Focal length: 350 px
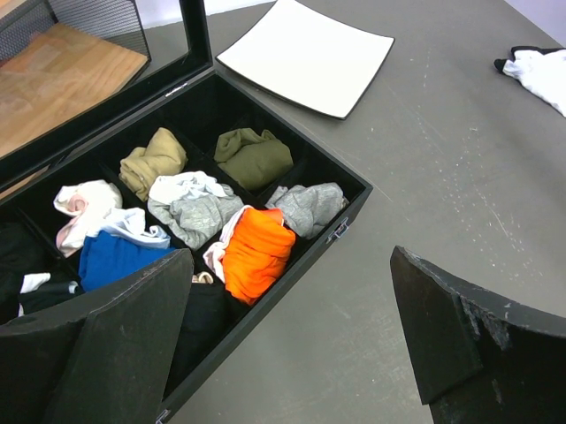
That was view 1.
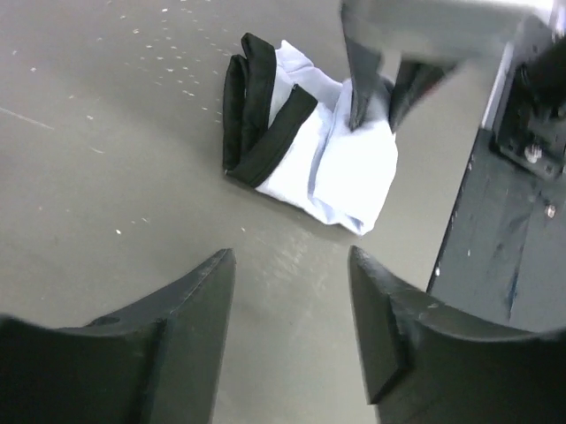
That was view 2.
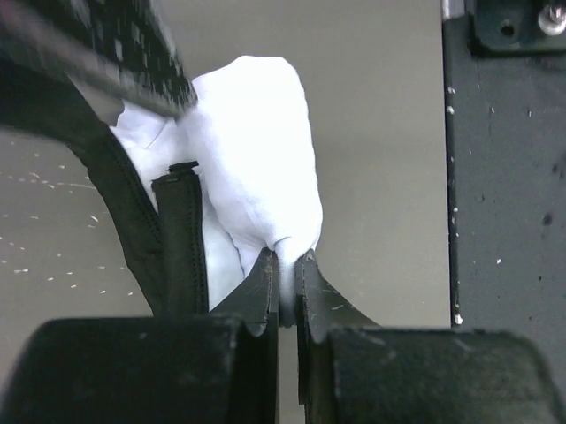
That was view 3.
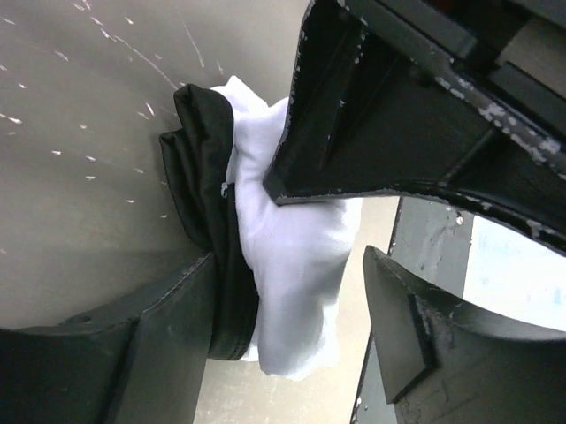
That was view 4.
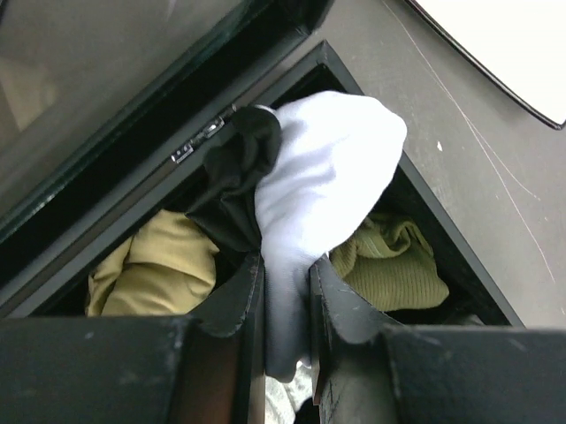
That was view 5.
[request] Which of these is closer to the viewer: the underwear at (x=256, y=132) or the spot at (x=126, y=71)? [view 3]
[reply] the spot at (x=126, y=71)
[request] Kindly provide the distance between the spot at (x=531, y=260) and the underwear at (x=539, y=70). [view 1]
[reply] Around 36.6 cm, point to point.
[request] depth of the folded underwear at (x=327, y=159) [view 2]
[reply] Around 22.6 cm.
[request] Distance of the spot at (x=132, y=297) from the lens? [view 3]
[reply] Roughly 17.0 cm.
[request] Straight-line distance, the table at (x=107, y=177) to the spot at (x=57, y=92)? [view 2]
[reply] Straight line: 6.7 cm.
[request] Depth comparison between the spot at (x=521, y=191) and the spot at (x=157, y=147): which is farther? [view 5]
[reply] The spot at (x=521, y=191), I'd say.
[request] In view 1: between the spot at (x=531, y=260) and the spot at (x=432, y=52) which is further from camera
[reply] That's the spot at (x=432, y=52).
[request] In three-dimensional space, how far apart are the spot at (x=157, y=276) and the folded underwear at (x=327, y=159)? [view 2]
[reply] 12.7 cm
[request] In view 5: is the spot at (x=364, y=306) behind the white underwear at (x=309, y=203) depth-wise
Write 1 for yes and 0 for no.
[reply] 0
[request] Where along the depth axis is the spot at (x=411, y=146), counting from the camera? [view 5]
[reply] Depth: 22.3 cm.
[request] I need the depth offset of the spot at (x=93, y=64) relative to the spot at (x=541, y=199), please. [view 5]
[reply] About -6.3 cm.
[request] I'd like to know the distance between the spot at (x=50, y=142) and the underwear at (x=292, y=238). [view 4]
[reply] My estimate is 8.8 cm.
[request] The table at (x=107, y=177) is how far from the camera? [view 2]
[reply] 20.9 cm.
